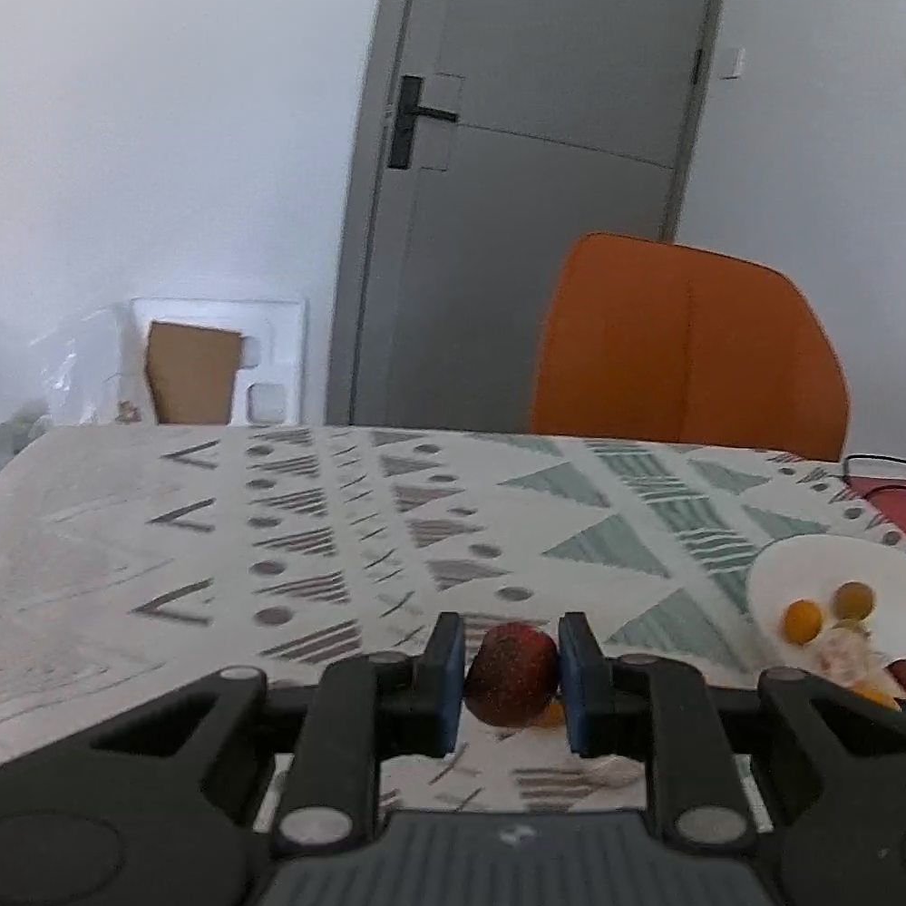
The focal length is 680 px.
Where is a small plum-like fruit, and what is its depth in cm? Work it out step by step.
Position in the image: (513, 671)
Edge pixels: (491, 725), (535, 628)
Size in the image = √((535 − 491)² + (725 − 628)²) = 107 px
Real size ≈ 2.1 cm
Depth = focal length × real size / size in the image = 680 × 2.1 / 107 = 13.3 cm
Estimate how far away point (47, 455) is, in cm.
39.8
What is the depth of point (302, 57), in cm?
130.3
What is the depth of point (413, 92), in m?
1.41
